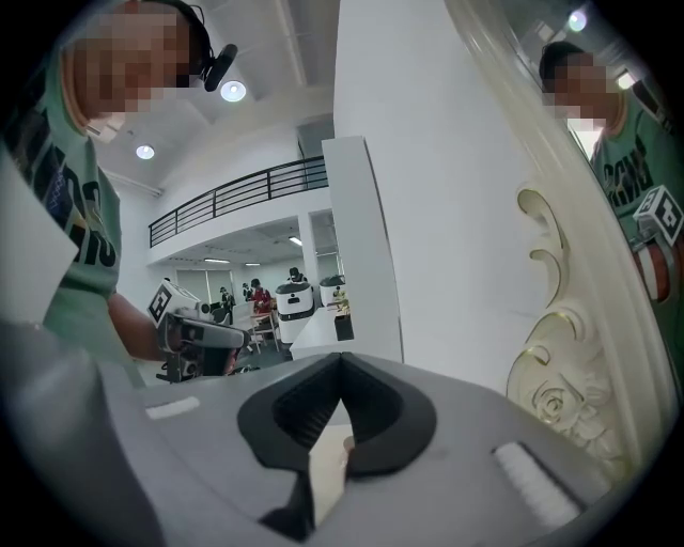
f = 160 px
### what is distance between the spot at pixel (291, 170) and the spot at pixel (263, 248)
Options: 0.67 m | 5.36 m | 1.34 m | 2.68 m
2.68 m

### Let me know the depth of the spot at pixel (291, 170).
Options: 10.52 m | 1.70 m | 3.12 m | 5.73 m
3.12 m

### Would you say the spot at pixel (263, 248) or the spot at pixel (321, 319) is farther from the camera?
Options: the spot at pixel (321, 319) | the spot at pixel (263, 248)
the spot at pixel (263, 248)

